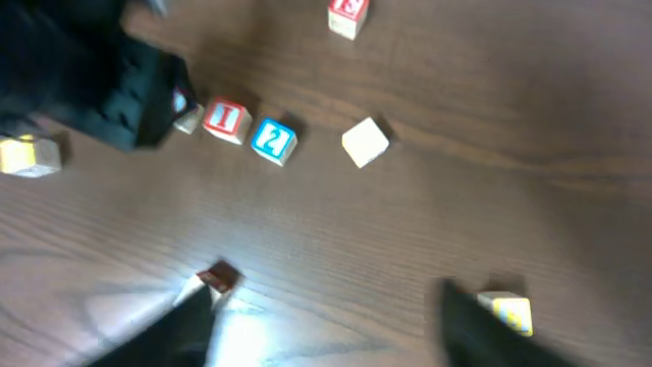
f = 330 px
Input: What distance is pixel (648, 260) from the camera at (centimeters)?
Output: 29.8
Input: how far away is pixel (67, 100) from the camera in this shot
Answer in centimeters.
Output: 17.5
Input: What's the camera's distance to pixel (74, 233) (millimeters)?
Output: 318
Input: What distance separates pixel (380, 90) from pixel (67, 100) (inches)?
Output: 9.9
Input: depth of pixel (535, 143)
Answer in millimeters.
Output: 317
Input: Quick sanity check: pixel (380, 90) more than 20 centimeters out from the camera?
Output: yes
